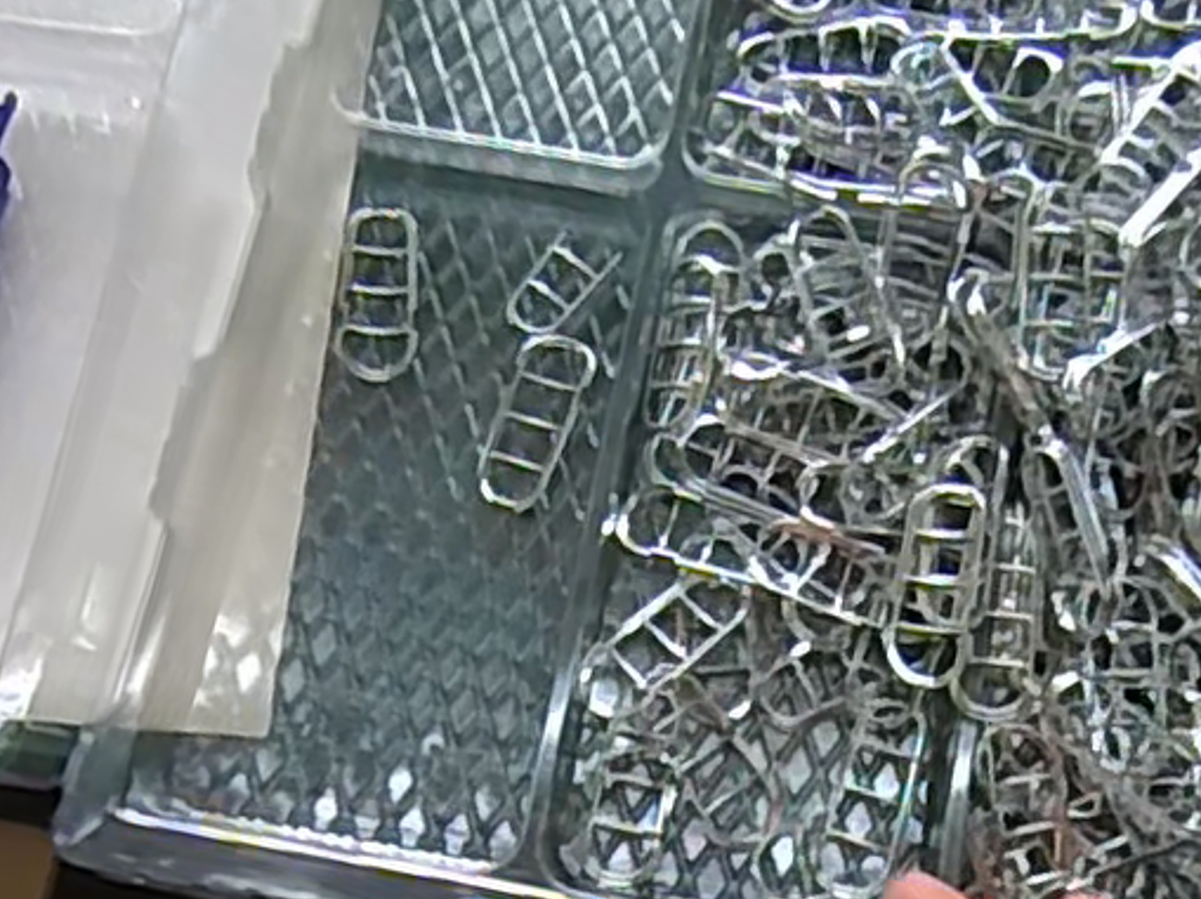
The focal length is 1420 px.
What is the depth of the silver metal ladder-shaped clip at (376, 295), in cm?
41.7
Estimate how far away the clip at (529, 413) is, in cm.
40.6
